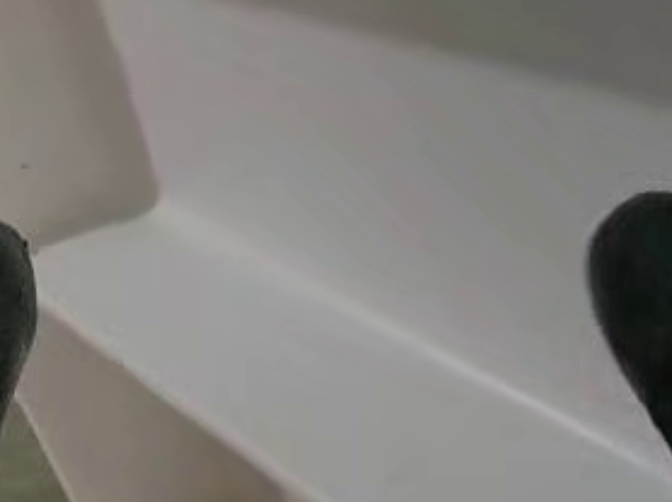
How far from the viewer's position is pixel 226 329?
345 millimetres

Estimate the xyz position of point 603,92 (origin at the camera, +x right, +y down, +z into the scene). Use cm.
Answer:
(5.0, -3.0, 18.7)

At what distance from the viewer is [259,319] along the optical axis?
34.4cm

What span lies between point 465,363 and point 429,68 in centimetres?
10.4

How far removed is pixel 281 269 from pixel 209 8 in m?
0.101

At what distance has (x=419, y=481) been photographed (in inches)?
10.94

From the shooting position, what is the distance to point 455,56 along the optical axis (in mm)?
219

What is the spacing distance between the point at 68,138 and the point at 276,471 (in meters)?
0.171

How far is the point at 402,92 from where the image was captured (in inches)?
9.55

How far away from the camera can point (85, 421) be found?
1.559ft

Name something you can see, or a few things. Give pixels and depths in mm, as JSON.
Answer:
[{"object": "door shelves", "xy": [366, 380], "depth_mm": 310}]

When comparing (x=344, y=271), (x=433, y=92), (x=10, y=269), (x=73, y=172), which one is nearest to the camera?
(x=10, y=269)

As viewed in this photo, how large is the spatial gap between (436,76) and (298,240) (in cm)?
11.3

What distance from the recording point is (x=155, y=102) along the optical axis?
0.353 metres

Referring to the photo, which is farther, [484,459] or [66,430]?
[66,430]

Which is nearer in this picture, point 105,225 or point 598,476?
point 598,476

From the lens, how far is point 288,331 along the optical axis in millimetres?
336

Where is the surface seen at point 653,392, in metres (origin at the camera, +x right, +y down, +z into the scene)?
(0.029, 0.013, 0.094)
